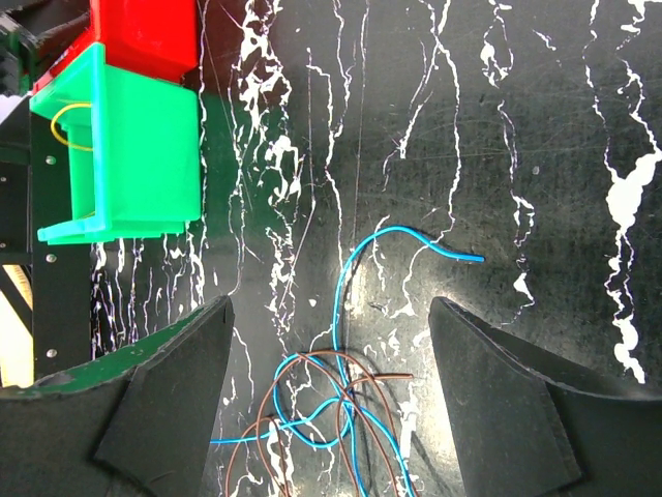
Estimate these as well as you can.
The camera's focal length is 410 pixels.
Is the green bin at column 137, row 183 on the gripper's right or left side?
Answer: left
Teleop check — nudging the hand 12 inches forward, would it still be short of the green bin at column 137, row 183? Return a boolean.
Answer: false
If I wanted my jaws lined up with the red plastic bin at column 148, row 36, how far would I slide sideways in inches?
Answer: left 5.1
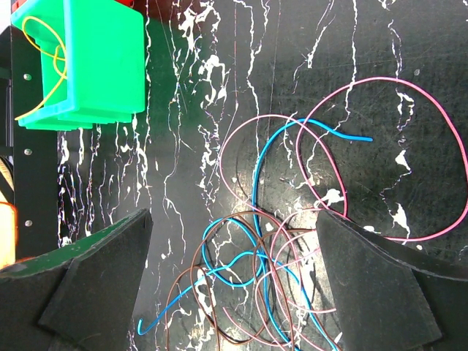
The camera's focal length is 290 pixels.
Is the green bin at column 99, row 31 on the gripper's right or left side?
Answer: left
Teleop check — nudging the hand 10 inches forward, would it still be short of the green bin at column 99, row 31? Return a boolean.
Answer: false
